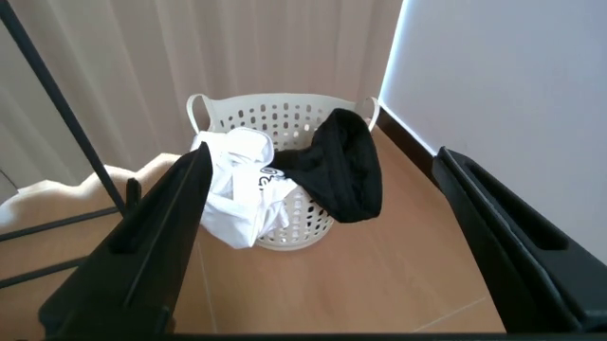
How far off is point (46,21) from whoever took this picture?
[1] 71.7 cm [2] 282.6 cm [3] 142.4 cm [4] 36.1 cm
[1] 71.7 cm

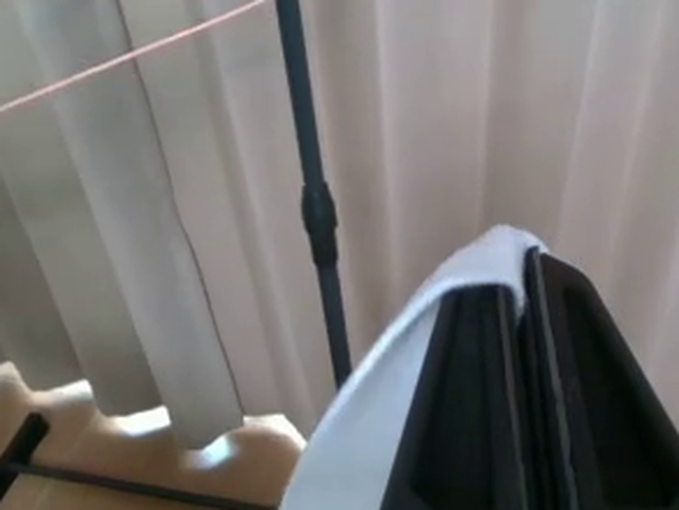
How far off is point (490,170) from whoever took this picture?
[1] 186.0 cm [2] 103.4 cm [3] 57.5 cm
[2] 103.4 cm

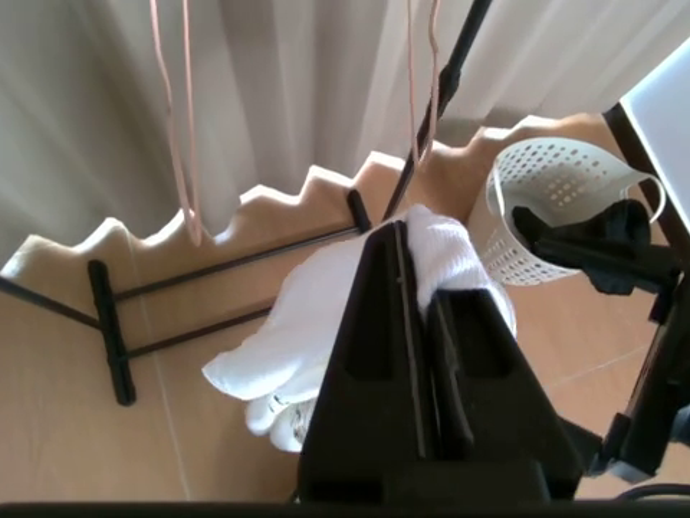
How far off is point (270,133) from whoever took this picture?
[1] 74.7 cm [2] 111.2 cm
[2] 111.2 cm

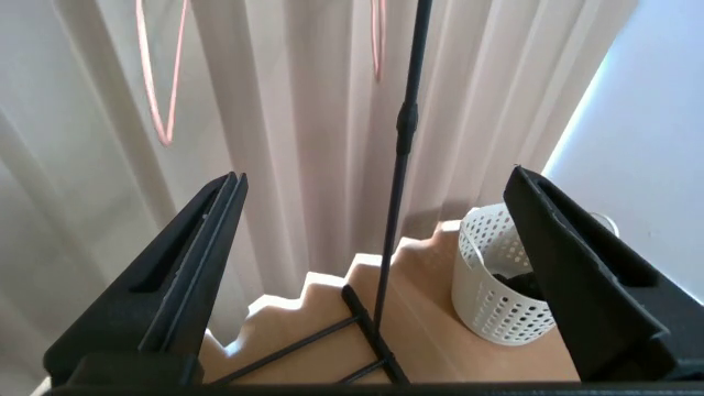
How far off is point (527,144) from whoever took this picture?
[1] 138.5 cm [2] 315.0 cm [3] 208.9 cm [4] 91.9 cm
[1] 138.5 cm

